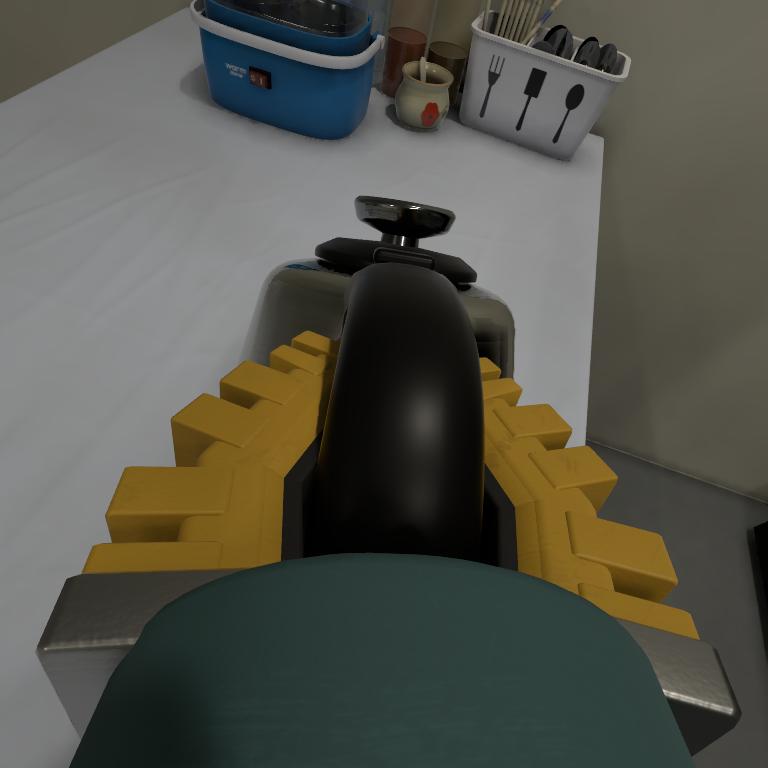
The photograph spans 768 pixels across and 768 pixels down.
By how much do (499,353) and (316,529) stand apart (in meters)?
0.09

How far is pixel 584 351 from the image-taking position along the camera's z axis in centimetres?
44.4

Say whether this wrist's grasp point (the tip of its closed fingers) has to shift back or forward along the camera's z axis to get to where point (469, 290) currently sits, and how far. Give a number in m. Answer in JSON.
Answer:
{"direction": "forward", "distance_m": 0.033}

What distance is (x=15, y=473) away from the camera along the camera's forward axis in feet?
0.99

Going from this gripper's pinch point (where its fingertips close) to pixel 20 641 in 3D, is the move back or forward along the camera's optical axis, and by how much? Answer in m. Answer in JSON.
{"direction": "forward", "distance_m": 0.135}

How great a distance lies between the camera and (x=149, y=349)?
14.61 inches

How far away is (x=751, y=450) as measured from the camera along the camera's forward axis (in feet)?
3.77

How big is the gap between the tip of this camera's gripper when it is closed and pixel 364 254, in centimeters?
5.4

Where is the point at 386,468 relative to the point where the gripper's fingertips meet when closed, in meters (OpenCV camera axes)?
(0.000, 0.005, -0.044)

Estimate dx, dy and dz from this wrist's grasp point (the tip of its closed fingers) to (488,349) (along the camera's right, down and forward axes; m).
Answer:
(0.031, -0.019, 0.024)

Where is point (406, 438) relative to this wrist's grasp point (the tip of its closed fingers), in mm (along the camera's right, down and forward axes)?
(3, 1, -42)

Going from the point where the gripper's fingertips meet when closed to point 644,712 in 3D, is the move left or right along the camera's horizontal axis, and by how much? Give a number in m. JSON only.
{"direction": "right", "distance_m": 0.022}

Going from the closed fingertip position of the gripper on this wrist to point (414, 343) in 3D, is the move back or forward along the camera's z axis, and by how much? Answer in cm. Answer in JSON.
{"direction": "back", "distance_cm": 3.4}

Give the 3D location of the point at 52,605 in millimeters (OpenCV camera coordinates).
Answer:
(-187, 125, 264)

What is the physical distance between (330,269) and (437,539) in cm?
9.6

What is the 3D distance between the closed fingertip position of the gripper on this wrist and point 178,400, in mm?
278

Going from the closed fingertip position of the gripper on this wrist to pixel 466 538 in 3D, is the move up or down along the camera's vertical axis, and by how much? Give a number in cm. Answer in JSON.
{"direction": "down", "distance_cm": 1.7}

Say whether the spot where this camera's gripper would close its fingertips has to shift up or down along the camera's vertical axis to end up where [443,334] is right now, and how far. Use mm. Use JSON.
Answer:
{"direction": "up", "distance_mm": 17}

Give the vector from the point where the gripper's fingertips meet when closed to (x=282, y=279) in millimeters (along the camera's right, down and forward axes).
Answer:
(-32, -41, 27)

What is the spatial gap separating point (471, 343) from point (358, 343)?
0.87 inches
